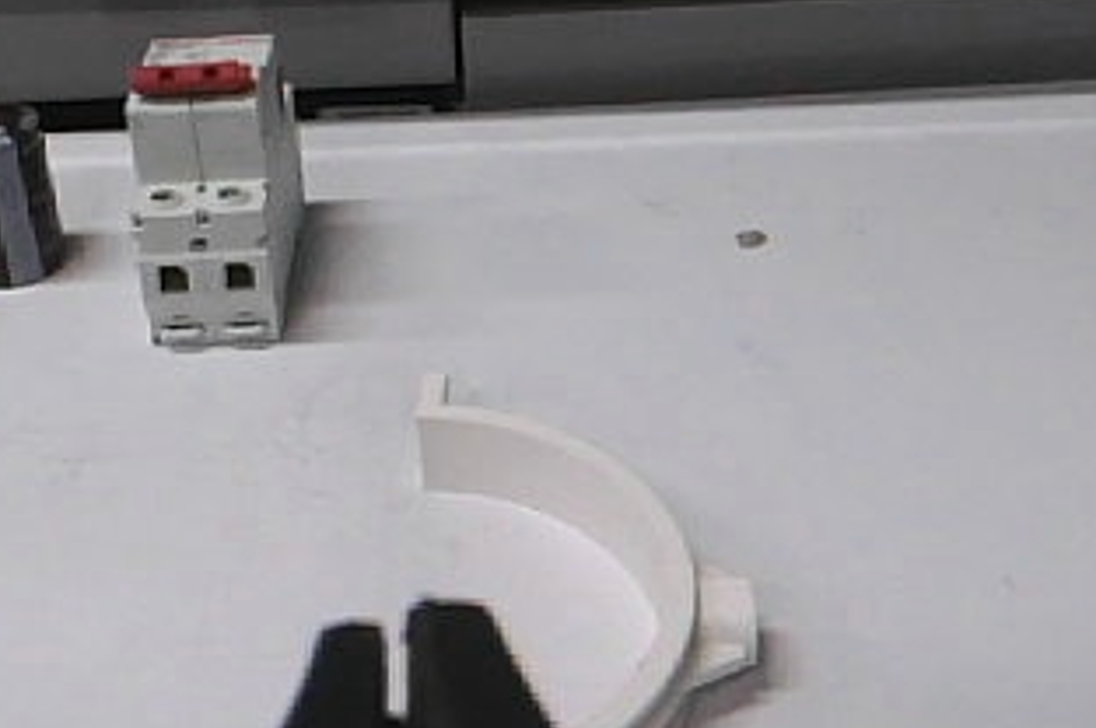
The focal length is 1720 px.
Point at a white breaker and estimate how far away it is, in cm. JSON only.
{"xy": [208, 106], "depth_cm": 44.6}
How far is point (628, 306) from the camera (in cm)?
46.9
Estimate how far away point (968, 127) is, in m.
0.543
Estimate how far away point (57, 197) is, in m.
0.551
